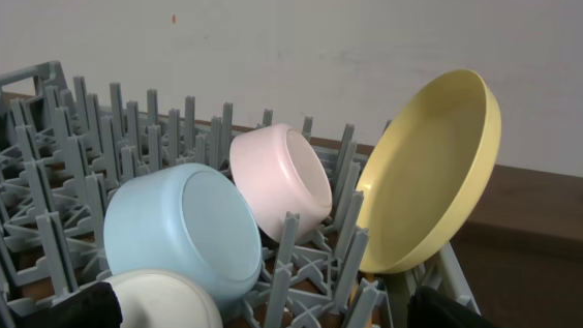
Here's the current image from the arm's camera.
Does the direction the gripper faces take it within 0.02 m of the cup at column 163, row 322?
no
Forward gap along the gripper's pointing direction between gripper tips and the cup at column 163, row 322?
around 1.6 cm
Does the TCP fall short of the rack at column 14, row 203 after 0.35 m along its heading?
no
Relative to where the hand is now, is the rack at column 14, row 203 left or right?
left
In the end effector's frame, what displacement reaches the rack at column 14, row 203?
25.7 cm to the left / 9.8 cm down / 22.7 cm forward
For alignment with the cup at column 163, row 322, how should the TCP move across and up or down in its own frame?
3.6 cm to the left / 2.6 cm down
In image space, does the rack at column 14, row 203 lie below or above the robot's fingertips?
above
